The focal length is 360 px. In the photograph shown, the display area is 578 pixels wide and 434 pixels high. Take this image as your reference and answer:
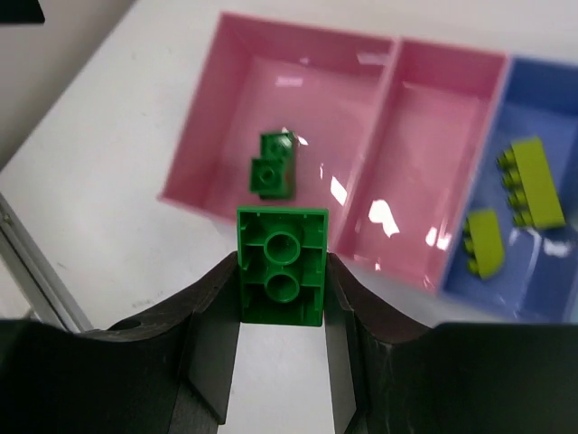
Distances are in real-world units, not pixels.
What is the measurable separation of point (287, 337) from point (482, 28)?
0.32 meters

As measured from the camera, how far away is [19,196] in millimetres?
428

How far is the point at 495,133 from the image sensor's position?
0.949 ft

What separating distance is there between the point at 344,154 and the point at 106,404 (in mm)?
295

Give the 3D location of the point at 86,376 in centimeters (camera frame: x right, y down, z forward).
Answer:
(-2.6, 2.0, 4.3)

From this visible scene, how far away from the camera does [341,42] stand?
276 mm

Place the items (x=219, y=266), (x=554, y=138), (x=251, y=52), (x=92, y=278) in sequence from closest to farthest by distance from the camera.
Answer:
(x=219, y=266) < (x=554, y=138) < (x=251, y=52) < (x=92, y=278)

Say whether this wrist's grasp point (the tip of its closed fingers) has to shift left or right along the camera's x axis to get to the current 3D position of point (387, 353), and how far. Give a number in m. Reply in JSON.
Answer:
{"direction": "right", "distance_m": 0.017}

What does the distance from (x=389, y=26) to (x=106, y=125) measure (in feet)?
1.06

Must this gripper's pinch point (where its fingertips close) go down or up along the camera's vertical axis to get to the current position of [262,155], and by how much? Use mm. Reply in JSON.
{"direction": "up", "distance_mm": 74}

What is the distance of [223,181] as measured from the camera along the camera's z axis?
35.2 cm

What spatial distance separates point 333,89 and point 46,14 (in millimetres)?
320

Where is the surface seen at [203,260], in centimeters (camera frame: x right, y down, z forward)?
(-9.3, 4.6, 35.2)

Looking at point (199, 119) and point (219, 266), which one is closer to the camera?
point (219, 266)

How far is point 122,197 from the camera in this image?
0.39 metres

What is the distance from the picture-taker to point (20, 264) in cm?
41.3

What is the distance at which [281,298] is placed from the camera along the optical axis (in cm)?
13.3

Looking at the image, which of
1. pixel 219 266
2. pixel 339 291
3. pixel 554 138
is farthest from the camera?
pixel 554 138

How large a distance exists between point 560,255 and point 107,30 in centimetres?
51.2

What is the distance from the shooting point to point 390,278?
0.995 feet

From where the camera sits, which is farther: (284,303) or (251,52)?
(251,52)

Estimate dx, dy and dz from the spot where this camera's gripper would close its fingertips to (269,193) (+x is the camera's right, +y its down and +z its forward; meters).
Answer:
(-0.018, -0.038, 0.162)

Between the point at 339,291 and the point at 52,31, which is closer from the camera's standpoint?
the point at 339,291

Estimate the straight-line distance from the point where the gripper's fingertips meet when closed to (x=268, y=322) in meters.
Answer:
0.03

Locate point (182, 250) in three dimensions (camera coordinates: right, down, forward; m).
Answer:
(-0.116, 0.036, 0.360)

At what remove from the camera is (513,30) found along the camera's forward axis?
0.30 meters

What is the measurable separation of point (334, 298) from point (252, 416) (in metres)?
0.28
